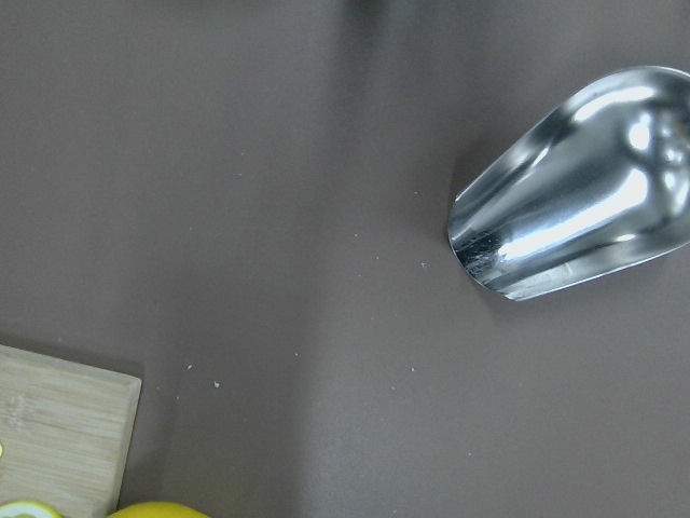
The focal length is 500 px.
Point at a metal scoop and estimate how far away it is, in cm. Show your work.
Location: (582, 206)
Edge pixels: (553, 110), (607, 274)
Span in the image = sqrt((607 - 553)^2 + (274 - 110)^2) = 173 px
Actual span: about 9.5 cm
Depth = focal length * actual span / span in the image = 500 * 9.5 / 173 = 27.5 cm
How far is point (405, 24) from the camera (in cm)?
29.4
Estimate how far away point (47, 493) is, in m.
0.289
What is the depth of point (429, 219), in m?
0.295
